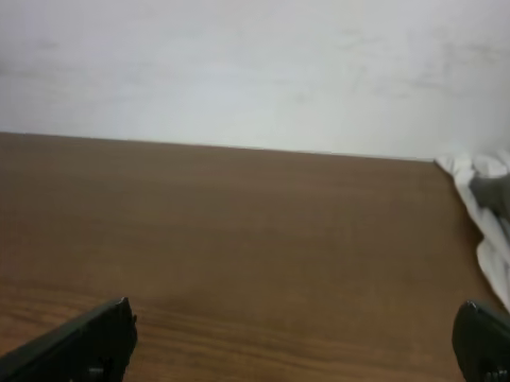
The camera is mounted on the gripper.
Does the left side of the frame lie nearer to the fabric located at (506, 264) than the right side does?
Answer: no
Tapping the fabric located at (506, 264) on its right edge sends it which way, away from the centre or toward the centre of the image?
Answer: toward the centre
